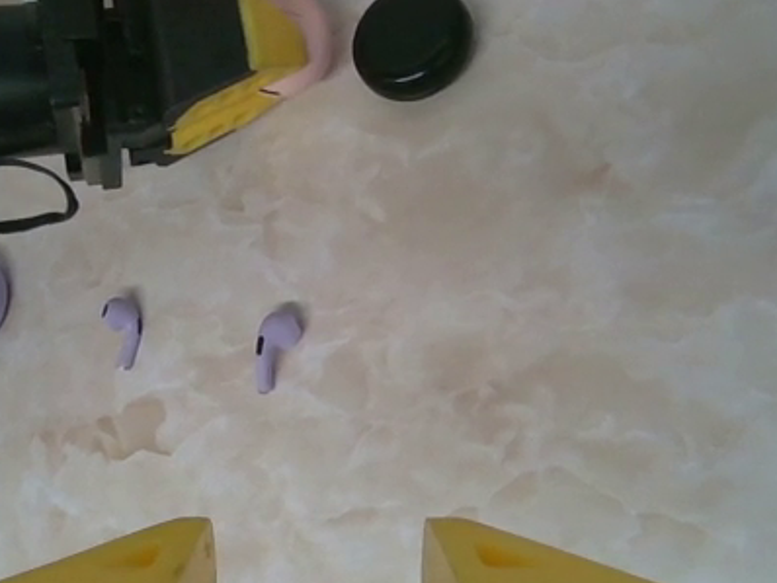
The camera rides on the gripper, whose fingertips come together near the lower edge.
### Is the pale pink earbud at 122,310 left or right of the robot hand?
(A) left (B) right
A

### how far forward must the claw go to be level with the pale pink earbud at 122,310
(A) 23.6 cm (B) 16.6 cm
A

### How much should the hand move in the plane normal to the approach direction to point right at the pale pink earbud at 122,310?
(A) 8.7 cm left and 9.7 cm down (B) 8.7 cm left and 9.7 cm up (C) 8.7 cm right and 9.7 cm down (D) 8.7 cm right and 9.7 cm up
A

